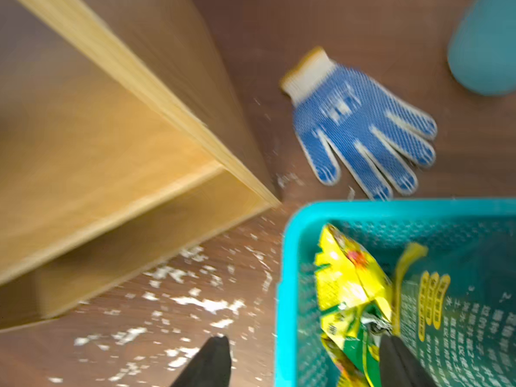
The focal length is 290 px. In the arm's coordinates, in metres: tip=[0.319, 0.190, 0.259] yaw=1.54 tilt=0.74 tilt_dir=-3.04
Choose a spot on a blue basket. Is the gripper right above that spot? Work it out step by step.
Blue basket: at (443, 224)
Spot straight below the gripper: (322, 308)
Error right in the picture ≈ 0.106 m
Error up in the picture ≈ 0.065 m
Picture right, in the arm's axes = (cos(yaw), sin(yaw)) = (cos(1.54), sin(1.54)) = (0.031, 1.000)
Picture up, in the arm's axes = (-sin(yaw), cos(yaw)) = (-1.000, 0.031)
Move = error right * picture right + error up * picture up = 0.106 * (0.031, 1.000) + 0.065 * (-1.000, 0.031) = (-0.062, 0.108) m
Target = tip + move = (0.319, 0.190) + (-0.062, 0.108) = (0.257, 0.298) m
Length of the move = sqrt((-0.062)^2 + 0.108^2) = 0.125 m
Lined up (within 0.02 m)? 0.125 >= 0.02, so no
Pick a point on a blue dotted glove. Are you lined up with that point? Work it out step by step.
Blue dotted glove: at (351, 120)
Spot straight below the gripper: (322, 308)
Error right in the picture ≈ 0.038 m
Error up in the picture ≈ 0.205 m
Picture right, in the arm's axes = (cos(yaw), sin(yaw)) = (cos(1.54), sin(1.54)) = (0.031, 1.000)
Picture up, in the arm's axes = (-sin(yaw), cos(yaw)) = (-1.000, 0.031)
Move = error right * picture right + error up * picture up = 0.038 * (0.031, 1.000) + 0.205 * (-1.000, 0.031) = (-0.204, 0.044) m
Target = tip + move = (0.319, 0.190) + (-0.204, 0.044) = (0.115, 0.234) m
Length of the move = sqrt((-0.204)^2 + 0.044^2) = 0.209 m
Lined up (within 0.02 m)? 0.209 >= 0.02, so no
